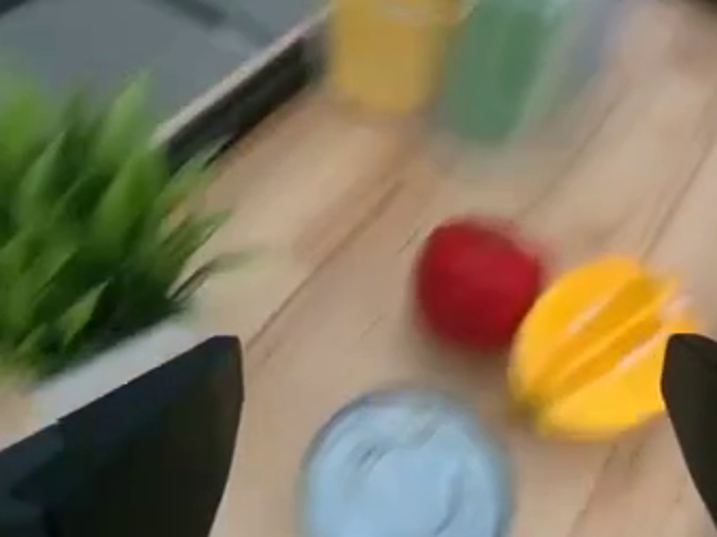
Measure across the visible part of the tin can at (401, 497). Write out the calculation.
Actual size ~ 8.4 cm
Edges: (302, 497), (512, 497)
Size in the image = 512 - 302 = 210 px
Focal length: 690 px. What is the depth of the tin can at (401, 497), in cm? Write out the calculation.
Distance from the camera = focal length * actual size / size in the image = 690 * 8.4 / 210 = 27.6 cm
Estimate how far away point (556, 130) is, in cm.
46.1
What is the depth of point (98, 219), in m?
0.220
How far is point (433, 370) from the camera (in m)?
0.343
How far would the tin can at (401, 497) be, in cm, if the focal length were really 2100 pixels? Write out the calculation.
Distance from the camera = focal length * actual size / size in the image = 2100 * 8.4 / 210 = 84.0 cm
